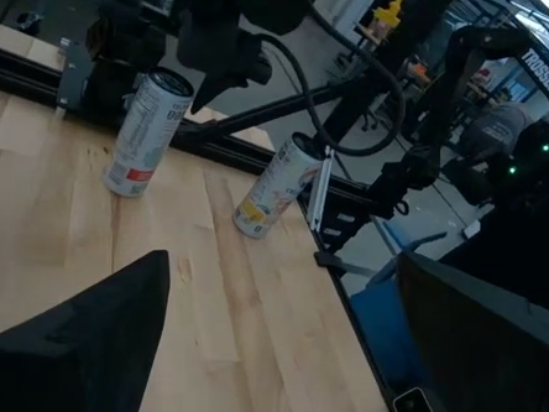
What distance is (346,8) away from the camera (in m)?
5.40

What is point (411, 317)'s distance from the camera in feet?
0.33

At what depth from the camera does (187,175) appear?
607 millimetres

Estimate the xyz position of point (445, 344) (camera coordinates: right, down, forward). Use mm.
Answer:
(37, 30, 88)

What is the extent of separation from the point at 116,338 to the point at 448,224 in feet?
13.89

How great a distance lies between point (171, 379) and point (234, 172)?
15.54 inches

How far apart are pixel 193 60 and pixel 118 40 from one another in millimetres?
189

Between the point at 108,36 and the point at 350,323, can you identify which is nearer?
the point at 108,36

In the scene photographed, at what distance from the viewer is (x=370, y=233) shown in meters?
2.89

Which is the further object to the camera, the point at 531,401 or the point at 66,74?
the point at 66,74

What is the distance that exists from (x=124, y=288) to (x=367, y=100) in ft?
2.12

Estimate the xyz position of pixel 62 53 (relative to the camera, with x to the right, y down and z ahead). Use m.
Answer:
(-0.351, -0.252, 0.640)

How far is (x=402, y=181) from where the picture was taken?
863mm

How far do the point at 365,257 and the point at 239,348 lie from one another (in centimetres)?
223.6

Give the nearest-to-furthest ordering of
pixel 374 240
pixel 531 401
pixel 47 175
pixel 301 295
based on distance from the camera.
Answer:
1. pixel 531 401
2. pixel 47 175
3. pixel 301 295
4. pixel 374 240

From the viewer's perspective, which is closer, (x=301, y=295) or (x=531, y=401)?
(x=531, y=401)

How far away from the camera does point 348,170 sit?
3536mm

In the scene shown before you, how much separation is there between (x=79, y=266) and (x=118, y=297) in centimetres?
35.9

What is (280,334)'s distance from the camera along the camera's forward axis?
47.9cm

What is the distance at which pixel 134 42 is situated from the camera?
0.49m

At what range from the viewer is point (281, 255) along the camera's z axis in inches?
23.42

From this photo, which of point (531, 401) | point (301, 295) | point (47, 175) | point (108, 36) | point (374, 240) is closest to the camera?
point (531, 401)

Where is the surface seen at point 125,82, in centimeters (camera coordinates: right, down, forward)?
(-20.7, -17.2, 54.4)
